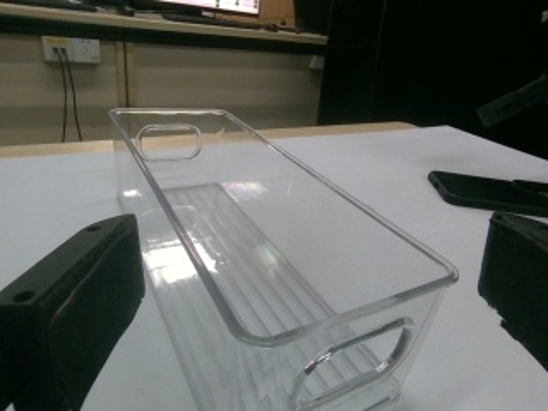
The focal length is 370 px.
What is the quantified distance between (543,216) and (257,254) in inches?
12.97

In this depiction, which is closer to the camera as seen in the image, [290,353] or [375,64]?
[290,353]

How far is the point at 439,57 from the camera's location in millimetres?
1279

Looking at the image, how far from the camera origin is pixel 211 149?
0.344 meters

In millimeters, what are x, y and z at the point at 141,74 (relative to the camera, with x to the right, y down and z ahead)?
(-524, -517, 1461)

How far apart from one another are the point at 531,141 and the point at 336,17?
2.655ft

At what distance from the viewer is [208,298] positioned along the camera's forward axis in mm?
132

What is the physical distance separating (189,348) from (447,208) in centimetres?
31.2

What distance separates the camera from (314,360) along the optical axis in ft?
0.393

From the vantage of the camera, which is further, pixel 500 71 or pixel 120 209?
pixel 500 71

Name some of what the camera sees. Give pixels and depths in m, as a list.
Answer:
- phone (511, 196): 0.413 m
- bin (254, 257): 0.267 m

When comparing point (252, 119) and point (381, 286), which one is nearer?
point (381, 286)

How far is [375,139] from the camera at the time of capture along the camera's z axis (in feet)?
1.924

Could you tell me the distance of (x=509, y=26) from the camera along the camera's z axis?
1.053 metres

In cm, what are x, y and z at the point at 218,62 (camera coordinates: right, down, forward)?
(-24.4, -62.6, 162.2)

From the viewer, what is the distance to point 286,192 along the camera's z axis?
0.256m

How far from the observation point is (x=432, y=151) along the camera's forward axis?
56.7 cm

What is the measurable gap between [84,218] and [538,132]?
3.800ft
